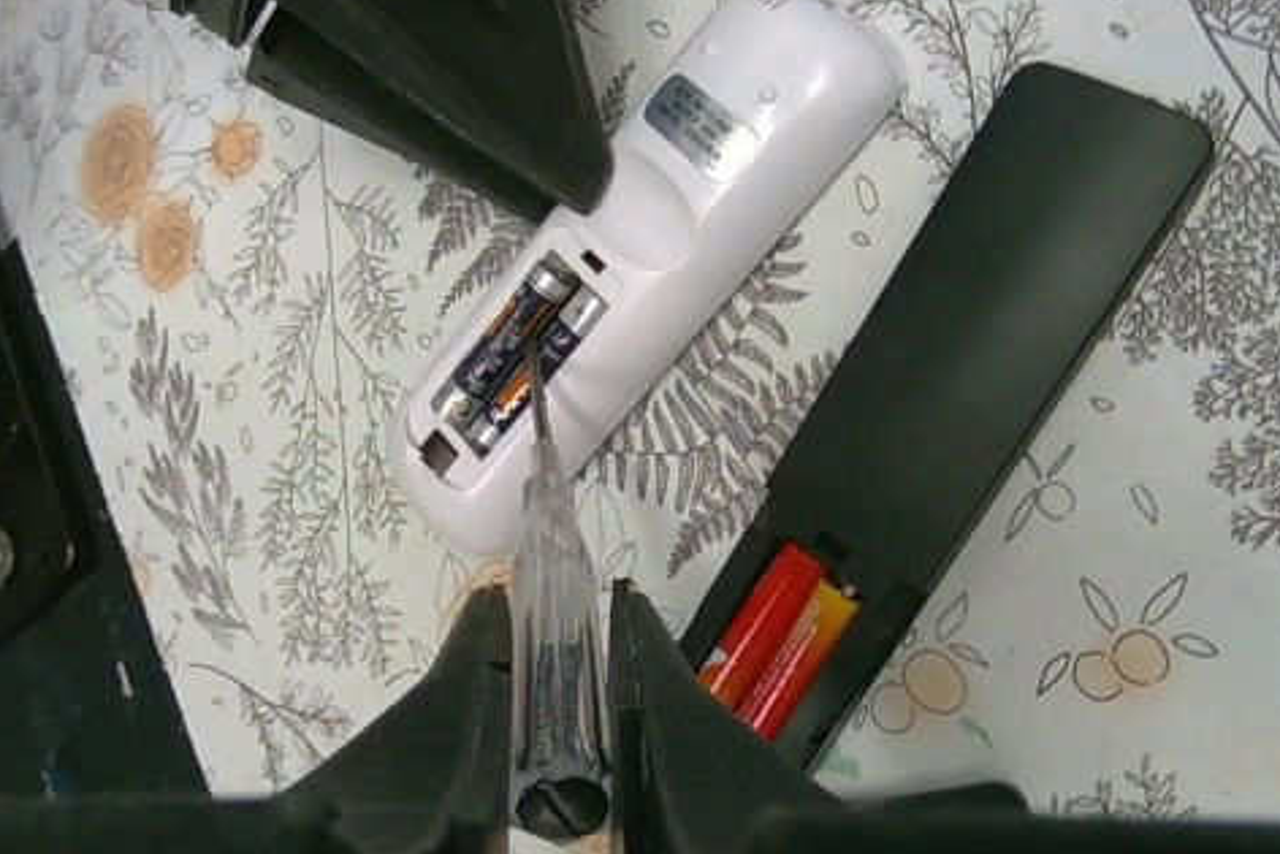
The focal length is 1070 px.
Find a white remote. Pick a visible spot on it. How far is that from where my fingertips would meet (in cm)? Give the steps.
Where the fingertips would meet: at (571, 615), depth ≈ 14.9 cm
White remote: at (776, 93), depth ≈ 21.3 cm
Forward = object depth − fingertip depth = 21.3 − 14.9 = 6.4 cm
Right of the fingertips ≈ 4.1 cm
Down from the fingertips ≈ -9.6 cm
Total distance = √(forward² + right² + down²) = √(6.4² + 4.1² + (-9.6)²) = 12.2 cm
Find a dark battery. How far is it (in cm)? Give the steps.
Pixel: (546, 288)
Edge pixels: (448, 419), (565, 266)
Size in the image = √((565 − 448)² + (419 − 266)²) = 193 px
Real size ≈ 4.4 cm
Distance from the camera = focal length × real size ÷ size in the image = 1070 × 4.4 ÷ 193 = 24.4 cm
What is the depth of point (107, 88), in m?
0.352
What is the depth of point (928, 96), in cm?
21.4
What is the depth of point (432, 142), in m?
0.240
